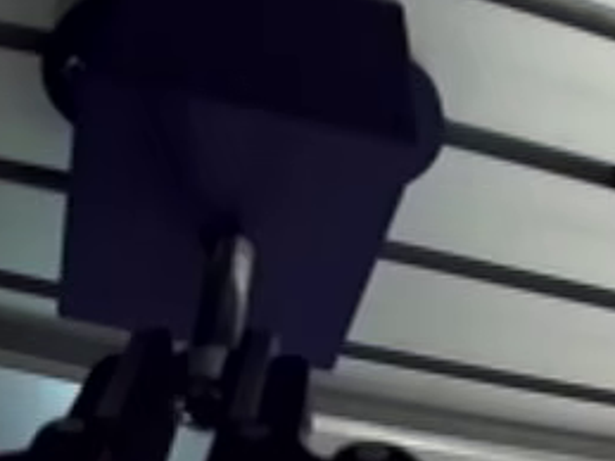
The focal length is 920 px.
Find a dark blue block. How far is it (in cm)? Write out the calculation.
Location: (252, 100)
Endpoints: (77, 127), (402, 188)
Size in pixels = √((402 − 77)² + (188 − 127)²) = 331 px
Actual size ≈ 7.3 cm
Distance from the camera = focal length × actual size ÷ size in pixels = 920 × 7.3 ÷ 331 = 20.3 cm
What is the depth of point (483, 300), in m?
0.323
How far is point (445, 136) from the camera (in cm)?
26.7
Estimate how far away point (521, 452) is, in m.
0.367
